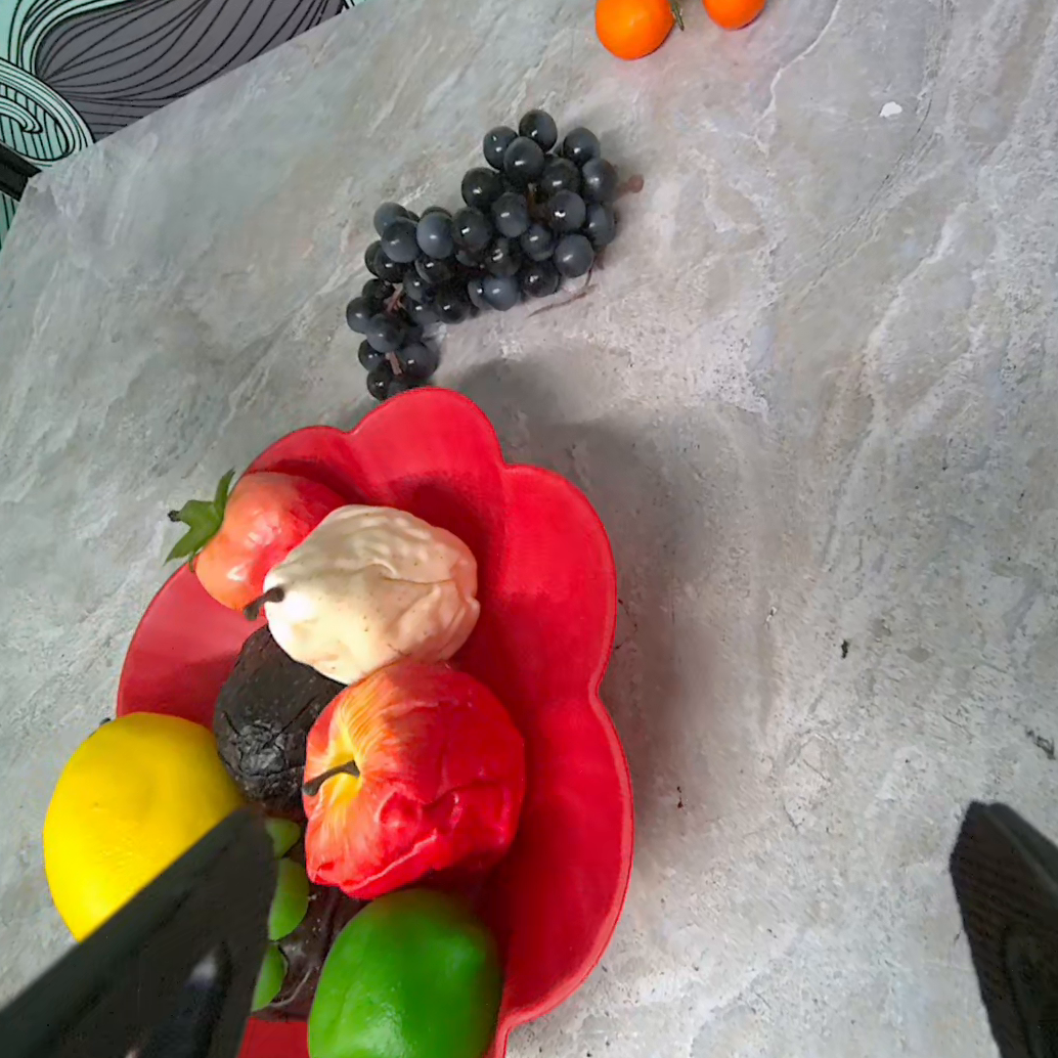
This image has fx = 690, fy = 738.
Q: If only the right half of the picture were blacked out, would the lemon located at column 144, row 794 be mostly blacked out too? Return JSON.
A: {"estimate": "no"}
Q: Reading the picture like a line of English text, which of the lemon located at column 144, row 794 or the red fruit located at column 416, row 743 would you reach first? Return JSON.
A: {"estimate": "the lemon"}
